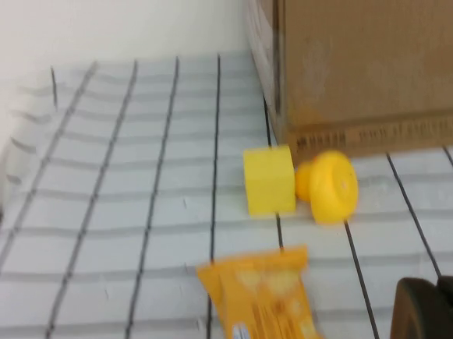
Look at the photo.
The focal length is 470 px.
Q: Looking at the picture, is the small orange foil sandwich-cracker packet down or up from the yellow foam cube at <269, 171>? Just say which.
Options: up | down
A: down
Q: Quick one: the yellow foam cube at <269, 171> wider than 5.4 cm?
Options: Yes | No
A: No
